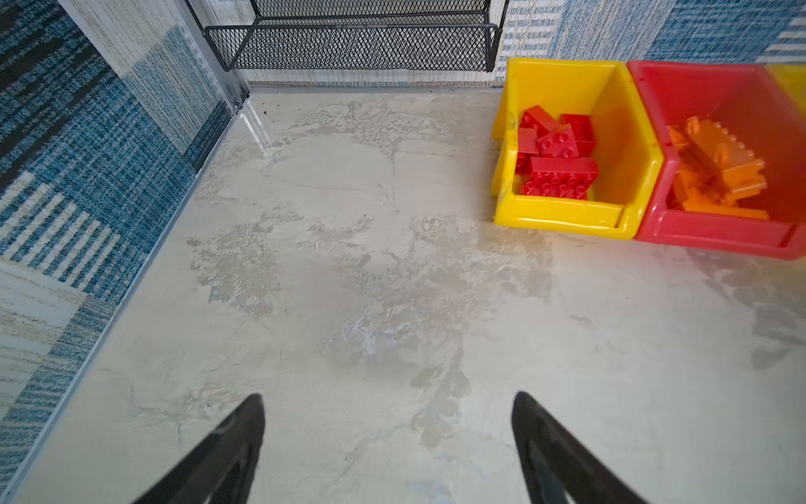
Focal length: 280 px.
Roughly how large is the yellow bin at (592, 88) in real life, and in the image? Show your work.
Actual size ≈ 16.7 cm
Edges: (493, 136), (662, 155)
Size in the image = √((662 - 493)² + (155 - 136)²) = 170 px
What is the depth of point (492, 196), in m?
0.321
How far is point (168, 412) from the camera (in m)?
0.238
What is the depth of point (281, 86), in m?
0.475
